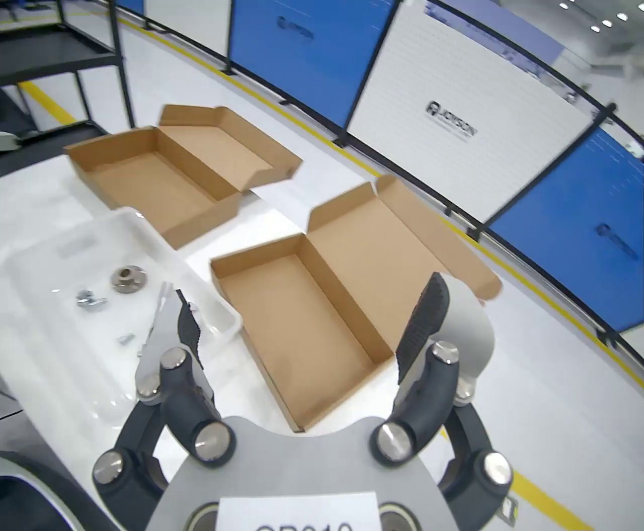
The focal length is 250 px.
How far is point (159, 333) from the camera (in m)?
0.091
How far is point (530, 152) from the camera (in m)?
1.315
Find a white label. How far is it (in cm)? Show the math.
Location: (332, 511)
Opposite edges: (218, 511), (378, 511)
Size in the image = 378 - 218 = 160 px
True size ~ 3.2 cm
Depth = focal length * true size / size in the image = 250 * 3.2 / 160 = 5.0 cm
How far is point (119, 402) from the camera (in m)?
0.338
